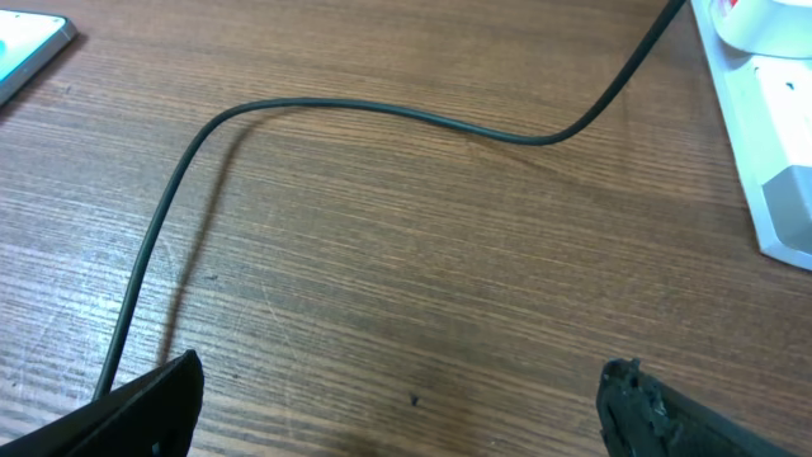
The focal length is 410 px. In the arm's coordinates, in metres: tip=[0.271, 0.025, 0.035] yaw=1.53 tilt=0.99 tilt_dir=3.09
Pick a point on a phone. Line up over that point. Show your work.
Phone: pixel (34, 33)
Going straight down, the gripper lands at: (397, 411)
Error right in the image ≈ -0.205 m
Error up in the image ≈ 0.188 m
Image right, in the arm's axes = (cos(yaw), sin(yaw)) = (cos(1.53), sin(1.53)) = (0.041, 0.999)
Image up, in the arm's axes = (-sin(yaw), cos(yaw)) = (-0.999, 0.041)
Move = error right × image right + error up × image up = -0.205 × (0.041, 0.999) + 0.188 × (-0.999, 0.041) = (-0.196, -0.197) m
New position = tip + move = (0.271, 0.025) + (-0.196, -0.197) = (0.075, -0.172) m
Length of the move = √((-0.196)² + (-0.197)²) = 0.278 m
Lined up already (within 0.02 m)? 0.278 ≥ 0.02, so no
